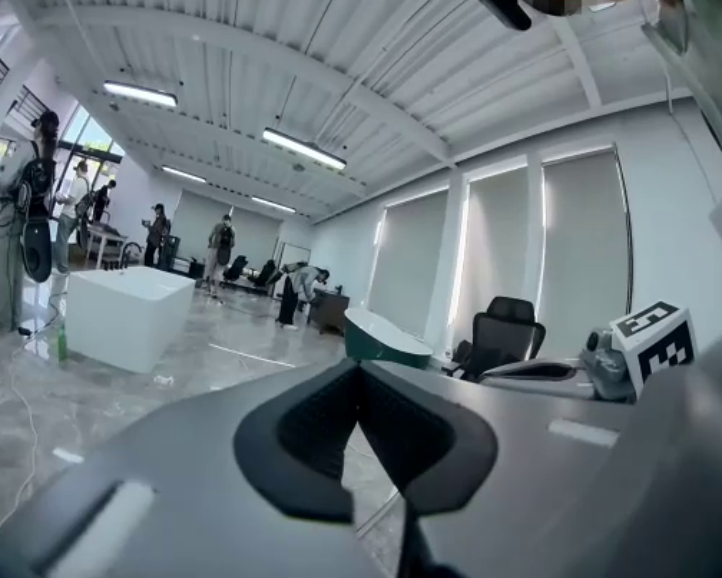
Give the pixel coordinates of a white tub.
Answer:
(129, 316)

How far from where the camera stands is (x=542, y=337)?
1274 mm

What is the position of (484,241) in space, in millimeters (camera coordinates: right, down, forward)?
(1386, -494, 2175)

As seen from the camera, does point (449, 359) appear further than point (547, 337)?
Yes

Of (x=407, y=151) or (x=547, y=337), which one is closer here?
(x=547, y=337)

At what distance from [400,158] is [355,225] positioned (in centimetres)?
195.3

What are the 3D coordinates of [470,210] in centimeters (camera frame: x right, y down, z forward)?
(134.4, -92.6, 234.2)

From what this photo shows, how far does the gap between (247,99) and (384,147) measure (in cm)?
194.7

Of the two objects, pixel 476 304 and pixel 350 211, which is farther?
pixel 350 211

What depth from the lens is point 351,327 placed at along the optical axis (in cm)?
253.0

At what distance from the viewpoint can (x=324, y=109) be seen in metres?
2.00

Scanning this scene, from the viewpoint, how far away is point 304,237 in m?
4.82

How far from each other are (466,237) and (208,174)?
523.5 cm

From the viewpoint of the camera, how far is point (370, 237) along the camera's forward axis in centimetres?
400.5

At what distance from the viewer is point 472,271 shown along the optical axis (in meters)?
2.29

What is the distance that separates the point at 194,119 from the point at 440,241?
421.0 centimetres

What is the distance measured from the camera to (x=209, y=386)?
4.653ft

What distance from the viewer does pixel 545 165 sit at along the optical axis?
5.197 feet
